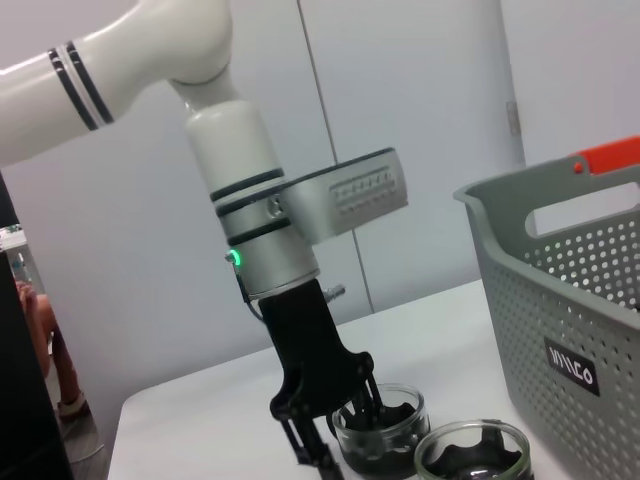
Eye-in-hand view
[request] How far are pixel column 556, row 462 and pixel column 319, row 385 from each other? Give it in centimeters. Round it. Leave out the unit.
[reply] 18
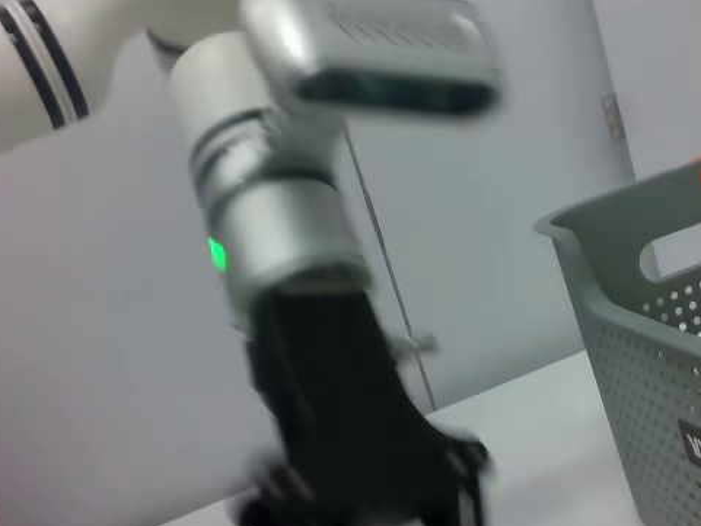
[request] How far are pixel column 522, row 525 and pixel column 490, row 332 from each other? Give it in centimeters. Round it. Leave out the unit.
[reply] 31
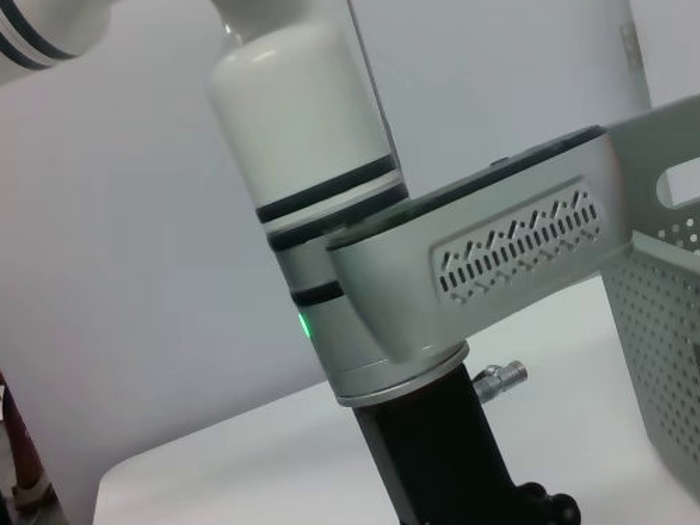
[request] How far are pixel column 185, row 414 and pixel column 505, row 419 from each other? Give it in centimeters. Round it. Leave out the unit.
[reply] 34
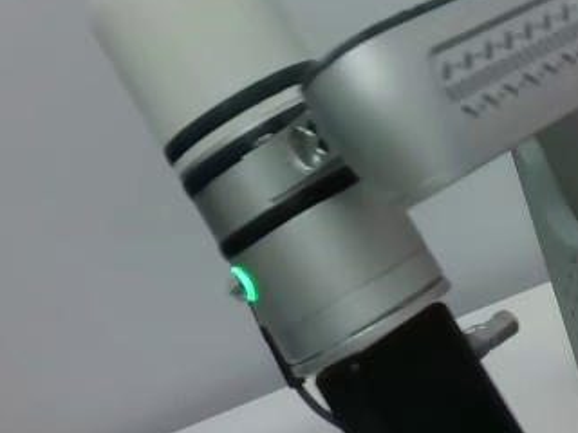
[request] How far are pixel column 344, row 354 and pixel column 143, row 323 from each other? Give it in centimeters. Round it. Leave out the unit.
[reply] 50
